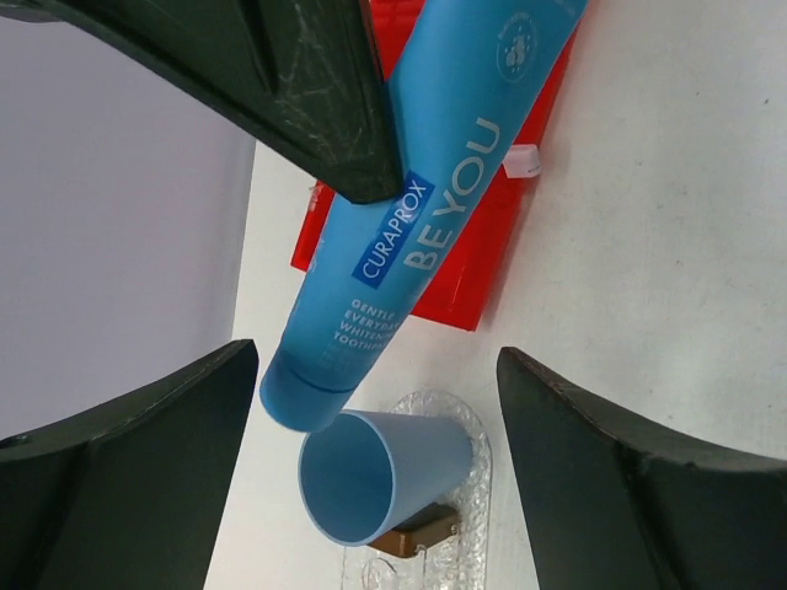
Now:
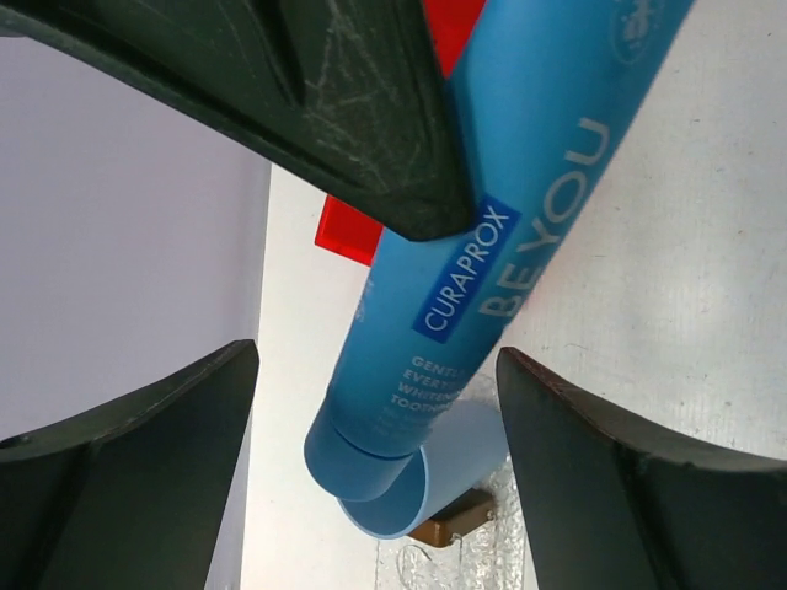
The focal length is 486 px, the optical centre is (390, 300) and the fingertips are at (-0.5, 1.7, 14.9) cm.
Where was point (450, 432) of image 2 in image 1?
[417, 445]
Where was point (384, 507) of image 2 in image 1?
[349, 508]
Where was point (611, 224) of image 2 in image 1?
[567, 253]
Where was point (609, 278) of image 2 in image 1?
[565, 302]
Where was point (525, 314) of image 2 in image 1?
[490, 334]
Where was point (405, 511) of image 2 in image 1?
[371, 515]
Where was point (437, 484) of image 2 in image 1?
[403, 494]
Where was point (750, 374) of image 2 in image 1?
[689, 390]
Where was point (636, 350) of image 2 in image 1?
[589, 369]
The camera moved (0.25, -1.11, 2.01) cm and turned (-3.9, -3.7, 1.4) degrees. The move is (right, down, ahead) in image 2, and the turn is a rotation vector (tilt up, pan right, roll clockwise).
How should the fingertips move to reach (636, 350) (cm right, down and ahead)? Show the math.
In image 1: (589, 369)
Lens distortion: small
Corrected for the turn = (589, 369) rotated by (3.9, 3.7, -1.4) degrees = (626, 332)
Disparity in y = 332 - 350 = -18 px
Pixels from centre = 332 - 300 = 32 px
Depth = (focal length * move down - pixels from centre * move ahead) / disparity = (486 * (-1.11) - 32 * 2.01) / (-18) = (-539.46 - 64.32) / (-18) = -603.78 / (-18) = 33.5 cm
Right of the camera ≈ 17.1 cm
Down from the camera ≈ 3.5 cm
From the fingertips = (right, down, depth) - fingertips = (17.1, 3.5, 33.5) - (-0.5, 1.7, 14.9) = (17.6, 1.8, 18.6) cm
Between the fingers? no
